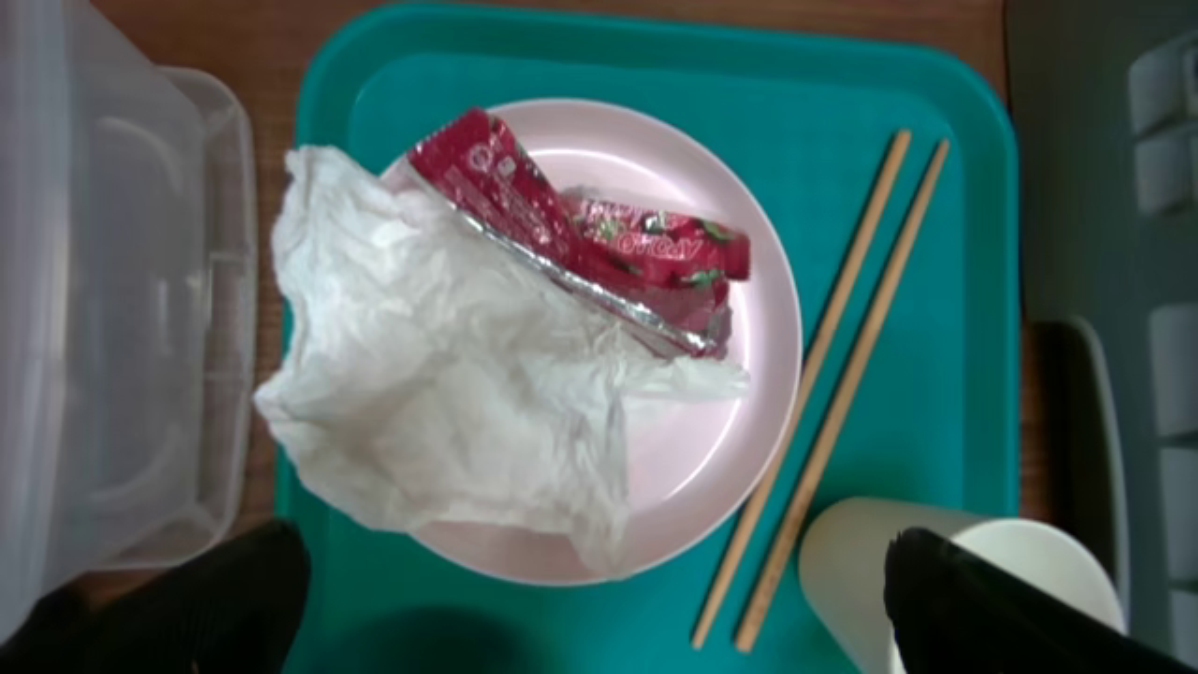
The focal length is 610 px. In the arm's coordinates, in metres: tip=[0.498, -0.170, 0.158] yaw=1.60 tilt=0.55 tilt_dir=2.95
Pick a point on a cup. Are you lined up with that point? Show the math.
Cup: pixel (1030, 549)
Going straight down, the gripper lands at: (546, 454)
Gap right in the picture ≈ 0.144 m
Gap up in the picture ≈ -0.022 m
Picture right, in the arm's axes = (cos(yaw), sin(yaw)) = (cos(1.60), sin(1.60)) = (-0.029, 1.000)
Picture up, in the arm's axes = (-sin(yaw), cos(yaw)) = (-1.000, -0.029)
Move = gap right · picture right + gap up · picture up = 0.144 · (-0.029, 1.000) + (-0.022) · (-1.000, -0.029) = (0.018, 0.145) m
Goal = tip + move = (0.498, -0.170) + (0.018, 0.145) = (0.516, -0.025) m
Length of the move = √(0.018² + 0.145²) = 0.146 m
Lined up (within 0.02 m)? 0.146 ≥ 0.02, so no
